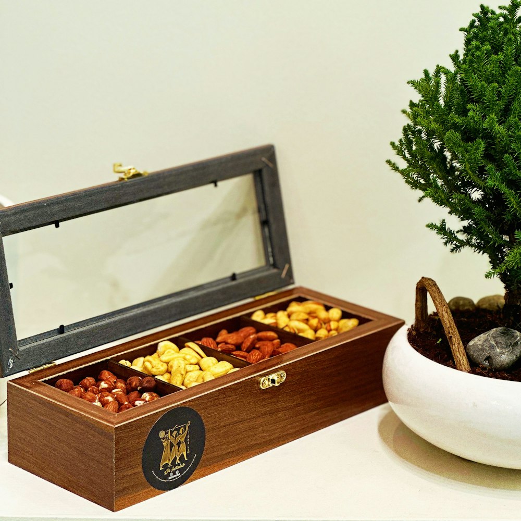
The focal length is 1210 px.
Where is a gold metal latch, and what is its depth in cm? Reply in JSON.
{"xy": [127, 172], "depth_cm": 99.8}
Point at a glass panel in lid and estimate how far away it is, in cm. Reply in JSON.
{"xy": [133, 255], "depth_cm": 109.0}
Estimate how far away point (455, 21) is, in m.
1.05
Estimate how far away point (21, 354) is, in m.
0.91
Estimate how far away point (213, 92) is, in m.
1.09
